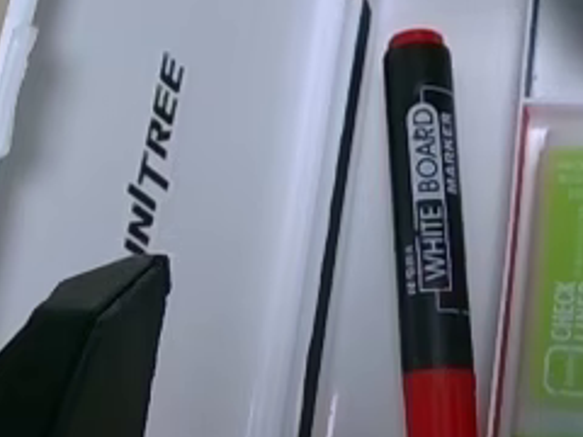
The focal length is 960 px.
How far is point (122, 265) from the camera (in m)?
0.116
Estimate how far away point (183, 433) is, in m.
0.220
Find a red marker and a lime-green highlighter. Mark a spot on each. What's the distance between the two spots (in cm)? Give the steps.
Red marker: at (426, 302), depth ≈ 23.4 cm
Lime-green highlighter: at (574, 370), depth ≈ 22.3 cm
Difference across the image ≈ 3.7 cm
Depth difference = 23.4 - 22.3 = 1.1 cm
Straight-line distance = √(difference across the image² + depth difference²) = √(3.7² + 1.1²) = 3.9 cm
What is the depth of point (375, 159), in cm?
25.9
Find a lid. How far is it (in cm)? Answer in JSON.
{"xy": [144, 163], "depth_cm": 22.0}
